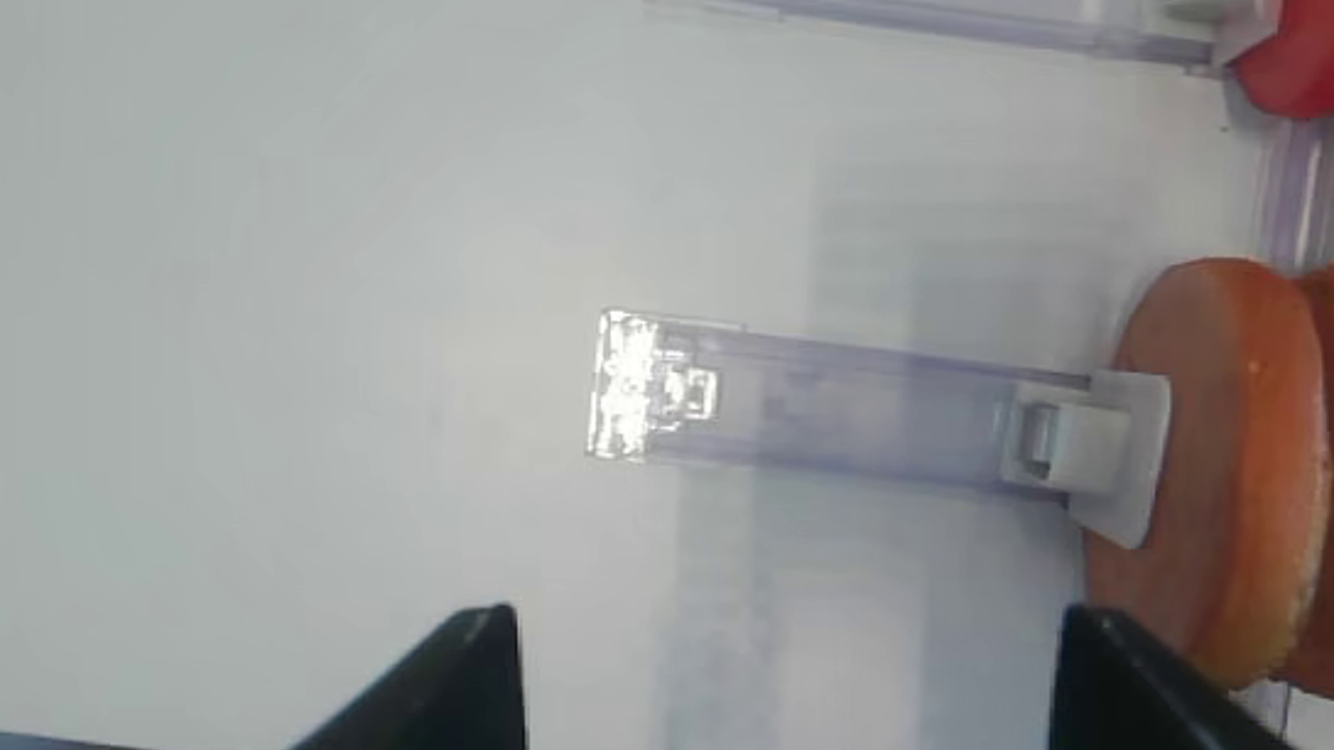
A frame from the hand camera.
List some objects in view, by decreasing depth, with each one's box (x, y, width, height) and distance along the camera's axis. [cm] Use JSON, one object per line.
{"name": "clear plastic rail", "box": [589, 311, 583, 236], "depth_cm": 31.1}
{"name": "orange round sponge", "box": [1086, 260, 246, 429], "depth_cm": 22.2}

